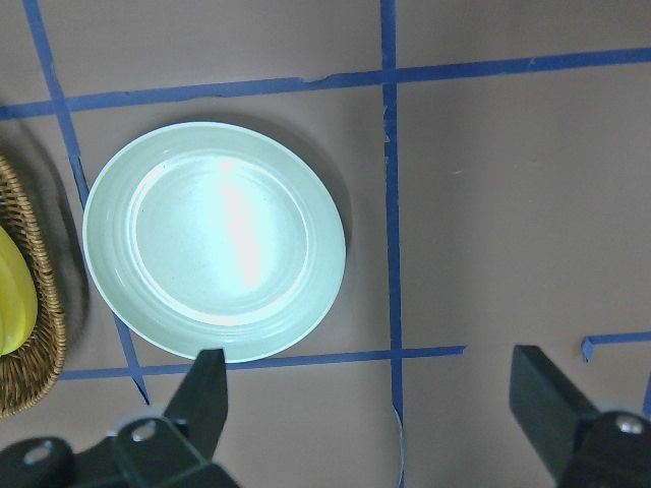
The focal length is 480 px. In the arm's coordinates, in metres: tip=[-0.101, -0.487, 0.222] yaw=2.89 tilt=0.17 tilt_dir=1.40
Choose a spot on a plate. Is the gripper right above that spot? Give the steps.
Plate: pixel (216, 246)
Spot straight below the gripper: (349, 187)
Error right in the picture ≈ -0.107 m
Error up in the picture ≈ -0.044 m
Picture right, in the arm's axes = (cos(yaw), sin(yaw)) = (cos(2.89), sin(2.89)) = (-0.969, 0.249)
Picture up, in the arm's axes = (-sin(yaw), cos(yaw)) = (-0.249, -0.969)
Move = error right * picture right + error up * picture up = -0.107 * (-0.969, 0.249) + (-0.044) * (-0.249, -0.969) = (0.115, 0.016) m
New position = tip + move = (-0.101, -0.487) + (0.115, 0.016) = (0.014, -0.471) m
Length of the move = sqrt(0.115^2 + 0.016^2) = 0.116 m
Lined up (within 0.02 m)? 0.116 >= 0.02, so no
